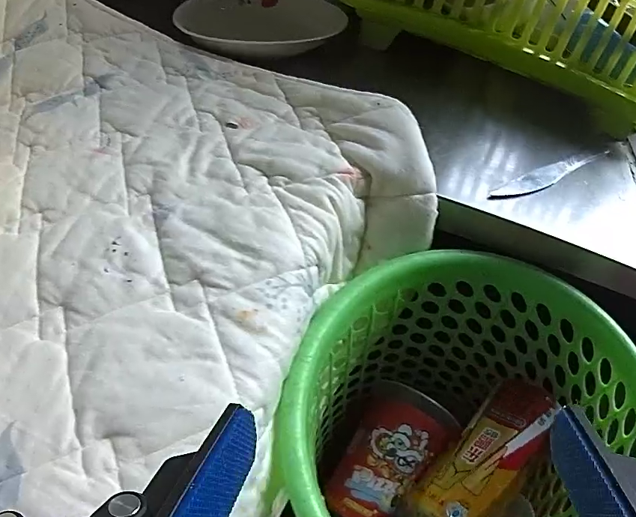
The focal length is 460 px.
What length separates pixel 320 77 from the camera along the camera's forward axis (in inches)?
16.17

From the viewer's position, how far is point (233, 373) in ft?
0.686

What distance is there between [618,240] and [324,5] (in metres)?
0.402

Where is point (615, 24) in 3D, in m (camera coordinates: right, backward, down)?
(0.283, -0.349, -0.245)

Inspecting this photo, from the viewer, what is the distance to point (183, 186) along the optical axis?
281mm

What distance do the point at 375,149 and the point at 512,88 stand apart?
0.265 meters

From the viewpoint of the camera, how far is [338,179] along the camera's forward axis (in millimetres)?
300

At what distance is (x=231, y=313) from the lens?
0.748 ft

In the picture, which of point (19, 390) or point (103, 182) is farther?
point (103, 182)

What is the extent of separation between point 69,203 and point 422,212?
9.30 inches

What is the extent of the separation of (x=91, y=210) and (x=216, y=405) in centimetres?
14.9

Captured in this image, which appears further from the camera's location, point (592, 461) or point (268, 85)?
point (268, 85)

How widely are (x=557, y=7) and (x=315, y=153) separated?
299 mm

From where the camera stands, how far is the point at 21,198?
263mm

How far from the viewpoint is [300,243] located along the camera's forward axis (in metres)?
0.264

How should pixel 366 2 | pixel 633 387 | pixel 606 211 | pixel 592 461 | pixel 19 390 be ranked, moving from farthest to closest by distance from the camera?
pixel 366 2
pixel 606 211
pixel 633 387
pixel 19 390
pixel 592 461

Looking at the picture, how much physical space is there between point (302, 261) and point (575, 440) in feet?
0.618

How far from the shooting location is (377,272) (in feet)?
1.000

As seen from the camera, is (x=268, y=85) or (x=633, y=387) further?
(x=268, y=85)

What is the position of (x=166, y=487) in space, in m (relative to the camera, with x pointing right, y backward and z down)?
(-0.032, -0.081, 0.044)

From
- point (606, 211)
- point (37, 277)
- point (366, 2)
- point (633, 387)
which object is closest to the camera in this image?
point (37, 277)

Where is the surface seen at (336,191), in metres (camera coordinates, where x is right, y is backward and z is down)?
(0.011, -0.294, -0.043)

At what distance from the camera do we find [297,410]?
23.8 cm
